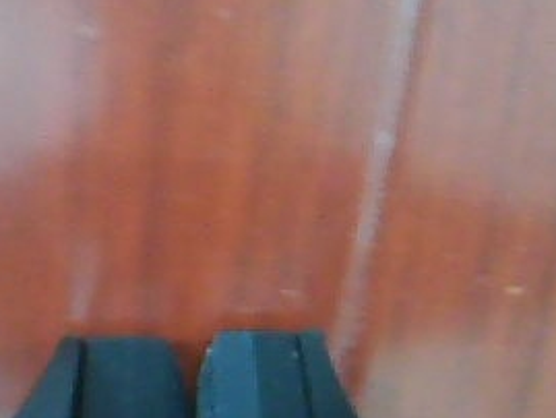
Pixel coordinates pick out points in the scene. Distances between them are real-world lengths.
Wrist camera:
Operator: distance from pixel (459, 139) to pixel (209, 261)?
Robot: 3.1 cm.
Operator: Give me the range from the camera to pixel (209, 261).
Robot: 11.4 cm.
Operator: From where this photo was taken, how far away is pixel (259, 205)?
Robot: 11.3 cm.
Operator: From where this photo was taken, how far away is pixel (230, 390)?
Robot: 10.0 cm.
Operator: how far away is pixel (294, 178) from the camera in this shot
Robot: 11.3 cm.
